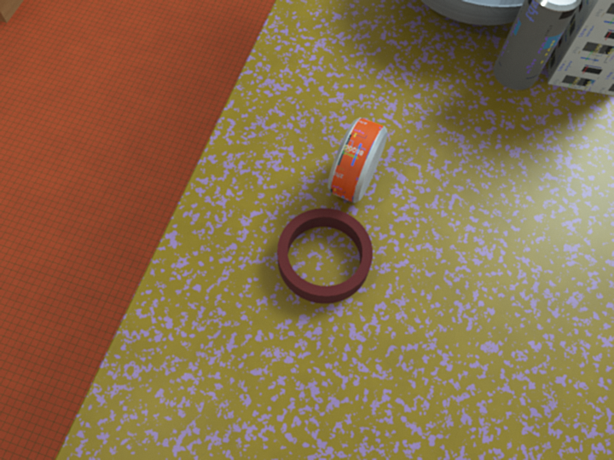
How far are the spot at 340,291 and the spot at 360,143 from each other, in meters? 0.15
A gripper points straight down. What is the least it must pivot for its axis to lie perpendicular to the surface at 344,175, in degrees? 58
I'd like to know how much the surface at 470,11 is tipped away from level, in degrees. 79
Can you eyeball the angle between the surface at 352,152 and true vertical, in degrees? 66
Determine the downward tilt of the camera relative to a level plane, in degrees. 65
